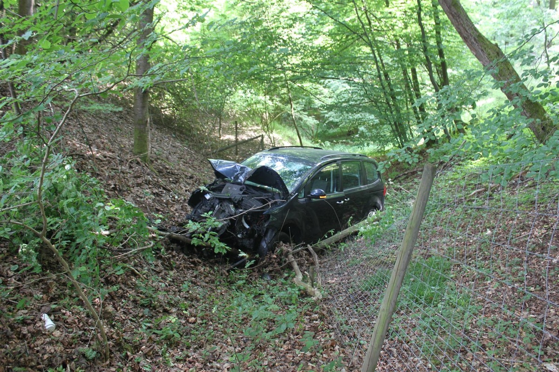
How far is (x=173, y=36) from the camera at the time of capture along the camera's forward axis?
39.6ft

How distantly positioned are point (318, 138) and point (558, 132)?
17278 mm

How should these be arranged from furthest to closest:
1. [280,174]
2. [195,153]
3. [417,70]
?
1. [417,70]
2. [195,153]
3. [280,174]

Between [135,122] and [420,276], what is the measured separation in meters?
7.18

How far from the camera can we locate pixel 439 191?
3.28 meters

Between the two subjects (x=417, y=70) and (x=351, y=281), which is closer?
(x=351, y=281)

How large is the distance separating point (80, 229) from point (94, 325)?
91 cm

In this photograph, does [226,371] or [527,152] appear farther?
[527,152]

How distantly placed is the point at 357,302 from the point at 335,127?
13.5 metres

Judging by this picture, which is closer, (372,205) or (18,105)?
(18,105)

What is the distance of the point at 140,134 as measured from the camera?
335 inches

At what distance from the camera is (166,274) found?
5.19 m

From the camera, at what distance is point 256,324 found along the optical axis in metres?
4.05

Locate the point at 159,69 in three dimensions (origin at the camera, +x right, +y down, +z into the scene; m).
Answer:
(-1.20, -1.15, 3.72)

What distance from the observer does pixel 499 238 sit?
5.52 metres

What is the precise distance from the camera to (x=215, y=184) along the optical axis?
6.61 metres

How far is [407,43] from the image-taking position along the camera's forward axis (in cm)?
1263

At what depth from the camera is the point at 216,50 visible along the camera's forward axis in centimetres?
362

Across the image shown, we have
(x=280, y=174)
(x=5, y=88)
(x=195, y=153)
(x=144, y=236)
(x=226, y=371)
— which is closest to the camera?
(x=226, y=371)

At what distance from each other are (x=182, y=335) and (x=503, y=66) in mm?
6361

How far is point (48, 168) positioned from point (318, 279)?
356 cm

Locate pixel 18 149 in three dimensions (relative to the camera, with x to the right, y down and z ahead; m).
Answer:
(-2.73, -0.39, 3.91)

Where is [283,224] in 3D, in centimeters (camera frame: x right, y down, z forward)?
(6, 61, 584)
